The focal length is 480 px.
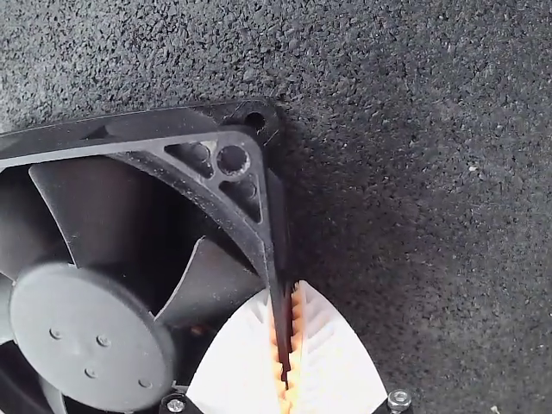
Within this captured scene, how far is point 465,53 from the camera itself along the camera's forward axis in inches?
3.35

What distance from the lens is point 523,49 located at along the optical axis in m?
0.081

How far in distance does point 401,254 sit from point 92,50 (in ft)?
0.290

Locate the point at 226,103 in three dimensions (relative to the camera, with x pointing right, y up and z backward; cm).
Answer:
(-1.2, 2.5, -9.9)

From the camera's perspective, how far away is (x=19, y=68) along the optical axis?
105mm

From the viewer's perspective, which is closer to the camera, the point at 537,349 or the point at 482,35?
the point at 482,35

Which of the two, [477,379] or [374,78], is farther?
[477,379]

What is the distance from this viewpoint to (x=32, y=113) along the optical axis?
0.110 metres

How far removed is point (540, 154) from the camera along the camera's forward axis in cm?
9.0

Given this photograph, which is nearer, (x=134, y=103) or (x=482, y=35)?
(x=482, y=35)

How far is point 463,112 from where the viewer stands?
0.090 metres

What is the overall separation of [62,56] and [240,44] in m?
0.048

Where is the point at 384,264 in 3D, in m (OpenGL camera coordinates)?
(0.023, -0.011, -0.108)

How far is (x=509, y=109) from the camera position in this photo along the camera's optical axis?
0.087 metres

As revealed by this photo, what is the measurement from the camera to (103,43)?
3.90 inches

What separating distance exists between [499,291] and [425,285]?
2.0 centimetres

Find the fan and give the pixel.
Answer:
[128, 285]

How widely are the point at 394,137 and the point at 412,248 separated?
0.086 feet
